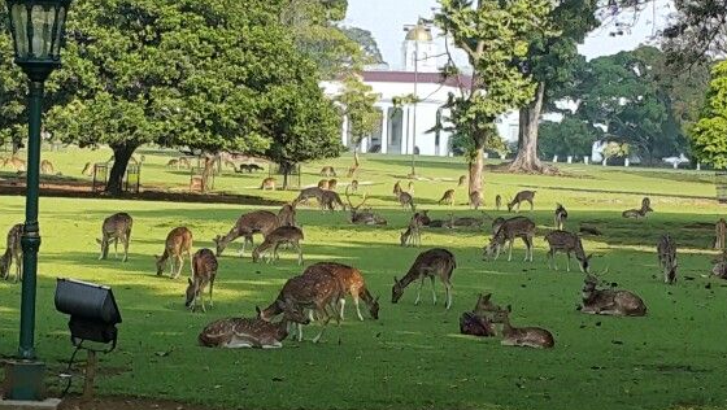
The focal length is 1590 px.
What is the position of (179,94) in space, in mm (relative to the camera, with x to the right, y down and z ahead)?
(-6207, -3750, 53566)

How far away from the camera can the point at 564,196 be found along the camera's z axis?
68790 mm

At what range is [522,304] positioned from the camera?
2214 cm

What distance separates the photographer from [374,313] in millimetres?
19520

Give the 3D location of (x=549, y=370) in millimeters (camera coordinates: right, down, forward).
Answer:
(1852, 1645, 15759)

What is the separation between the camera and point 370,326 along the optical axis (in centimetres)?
1893

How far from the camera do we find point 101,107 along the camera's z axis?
5189 cm

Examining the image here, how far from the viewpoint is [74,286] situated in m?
12.1

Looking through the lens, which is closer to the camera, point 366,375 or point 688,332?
point 366,375

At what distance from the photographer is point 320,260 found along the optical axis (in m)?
28.8

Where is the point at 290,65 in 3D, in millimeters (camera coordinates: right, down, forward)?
(-2669, -5078, 57678)

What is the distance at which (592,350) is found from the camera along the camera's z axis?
56.9 feet

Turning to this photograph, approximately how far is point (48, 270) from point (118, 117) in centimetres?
2749

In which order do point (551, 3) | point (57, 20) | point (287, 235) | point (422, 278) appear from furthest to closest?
point (551, 3) → point (287, 235) → point (422, 278) → point (57, 20)

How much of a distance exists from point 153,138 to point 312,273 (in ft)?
117

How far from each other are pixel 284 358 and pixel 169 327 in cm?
270

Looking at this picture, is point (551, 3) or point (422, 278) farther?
point (551, 3)

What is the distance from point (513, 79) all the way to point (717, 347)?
42051 mm

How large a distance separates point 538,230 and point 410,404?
27.0 meters

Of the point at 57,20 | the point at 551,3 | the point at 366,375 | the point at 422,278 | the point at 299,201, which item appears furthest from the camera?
the point at 551,3

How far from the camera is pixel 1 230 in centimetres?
3365

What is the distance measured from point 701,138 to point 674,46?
29.2m

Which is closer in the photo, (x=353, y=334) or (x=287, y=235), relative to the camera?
(x=353, y=334)
